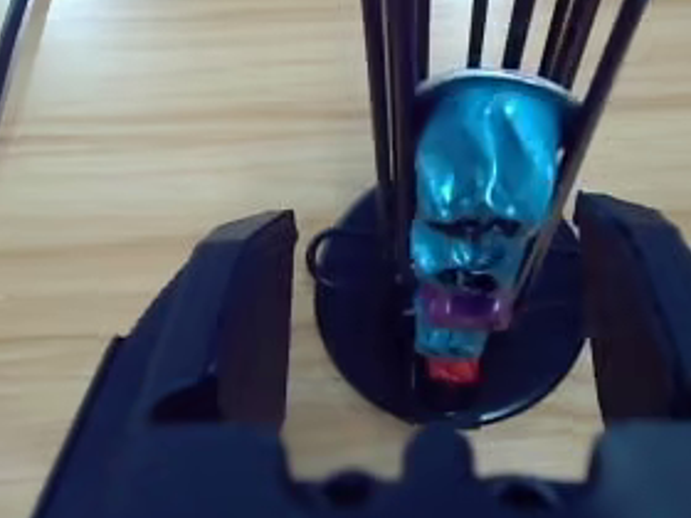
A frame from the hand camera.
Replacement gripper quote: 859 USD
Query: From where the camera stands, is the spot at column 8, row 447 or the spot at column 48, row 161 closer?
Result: spot at column 8, row 447
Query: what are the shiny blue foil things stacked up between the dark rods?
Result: Look like coffee capsules
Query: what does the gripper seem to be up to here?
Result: Picking or placing a coffee capsule, probably
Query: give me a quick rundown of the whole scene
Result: A dark wire rack with a round base stands on a light wood-grain surface, holding a stack of shiny capsules. Most of the visible ones are blue, with a purple one and a red one lower down. Dark gripper jaws are open on either side of the rack.
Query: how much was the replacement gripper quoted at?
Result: 859 USD
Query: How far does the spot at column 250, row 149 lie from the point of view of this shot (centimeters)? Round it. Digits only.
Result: 33
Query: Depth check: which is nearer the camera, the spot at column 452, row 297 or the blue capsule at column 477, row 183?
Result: blue capsule at column 477, row 183
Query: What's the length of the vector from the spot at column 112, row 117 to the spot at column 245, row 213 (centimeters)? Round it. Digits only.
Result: 8
